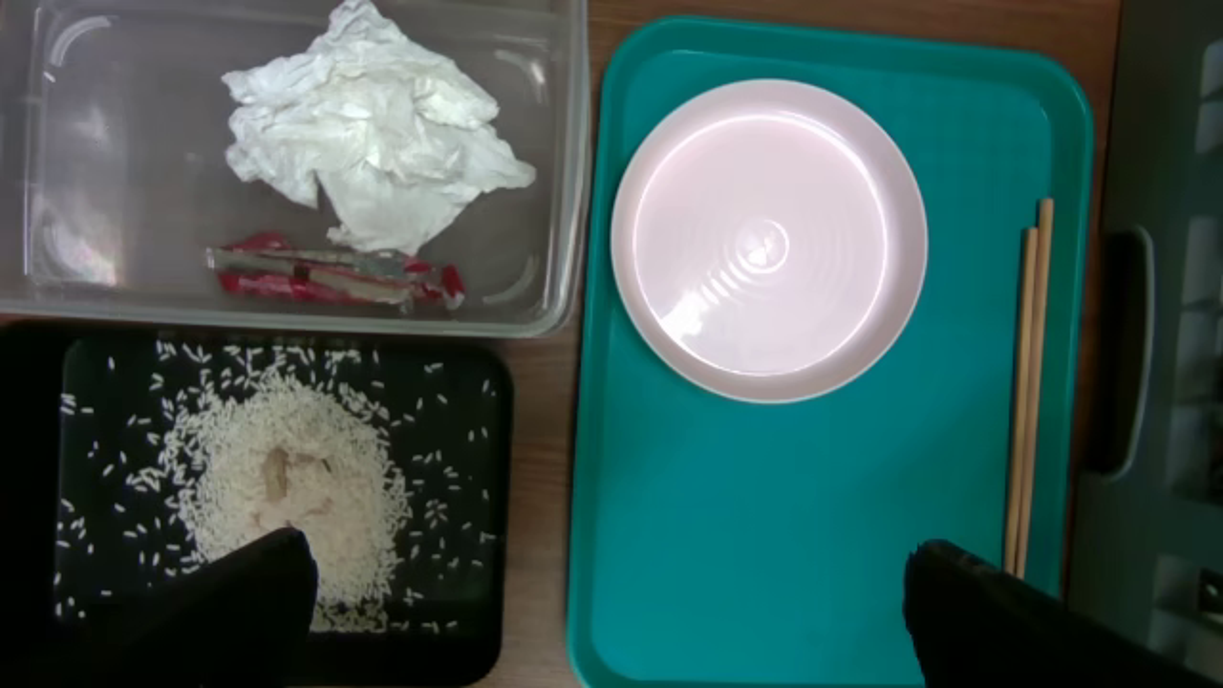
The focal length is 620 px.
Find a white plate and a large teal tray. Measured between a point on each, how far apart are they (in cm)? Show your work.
White plate: pixel (771, 213), depth: about 37.7 cm
Large teal tray: pixel (757, 509), depth: about 38.2 cm
Difference across the image: about 18.1 cm
Depth difference = 38.2 - 37.7 = 0.5 cm
Straight-line distance = sqrt(difference across the image^2 + depth difference^2) = sqrt(18.1^2 + 0.5^2) = 18.1 cm
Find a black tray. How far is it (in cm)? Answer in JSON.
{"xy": [65, 354], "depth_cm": 34.8}
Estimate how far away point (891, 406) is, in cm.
38.8
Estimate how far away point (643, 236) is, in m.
0.37
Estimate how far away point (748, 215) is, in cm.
37.6
